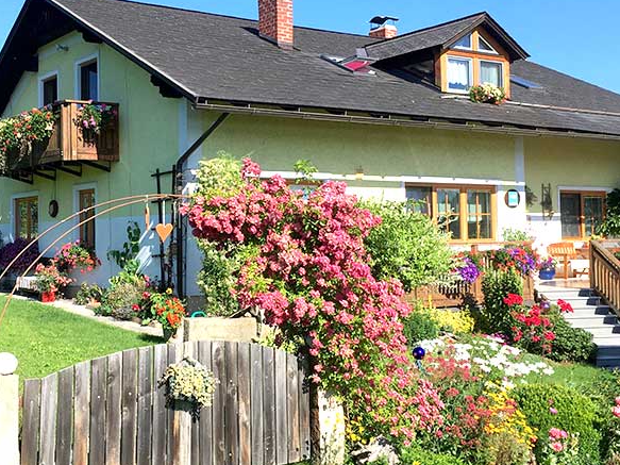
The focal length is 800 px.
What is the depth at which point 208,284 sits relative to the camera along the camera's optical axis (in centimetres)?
1180

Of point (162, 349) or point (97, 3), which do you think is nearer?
point (162, 349)

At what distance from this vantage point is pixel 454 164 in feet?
58.1

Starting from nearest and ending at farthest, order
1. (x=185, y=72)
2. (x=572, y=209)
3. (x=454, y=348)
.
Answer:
(x=454, y=348)
(x=185, y=72)
(x=572, y=209)

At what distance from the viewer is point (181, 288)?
1451 centimetres

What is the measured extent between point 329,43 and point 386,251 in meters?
10.8

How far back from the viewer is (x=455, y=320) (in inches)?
563

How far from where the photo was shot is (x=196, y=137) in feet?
46.9

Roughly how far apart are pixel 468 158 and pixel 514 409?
1050cm

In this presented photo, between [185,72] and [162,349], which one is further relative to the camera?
[185,72]

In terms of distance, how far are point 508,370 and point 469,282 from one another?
3.29m

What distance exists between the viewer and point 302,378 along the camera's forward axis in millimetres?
7336

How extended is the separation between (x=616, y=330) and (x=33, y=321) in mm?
9978

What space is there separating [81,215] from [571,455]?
12.8 metres

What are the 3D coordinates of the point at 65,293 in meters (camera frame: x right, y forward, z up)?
(-5.35, 17.22, -1.33)

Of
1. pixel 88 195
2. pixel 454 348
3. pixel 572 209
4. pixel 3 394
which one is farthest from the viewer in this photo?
pixel 572 209

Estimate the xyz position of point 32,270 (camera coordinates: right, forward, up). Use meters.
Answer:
(-6.07, 17.15, -0.84)

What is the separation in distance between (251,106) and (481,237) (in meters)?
7.02

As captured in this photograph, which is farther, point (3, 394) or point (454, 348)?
point (454, 348)

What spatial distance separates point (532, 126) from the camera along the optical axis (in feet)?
58.3

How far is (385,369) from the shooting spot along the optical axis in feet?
24.4

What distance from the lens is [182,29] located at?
17997 mm

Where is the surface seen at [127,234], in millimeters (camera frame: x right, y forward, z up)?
(-3651, 15801, -42)
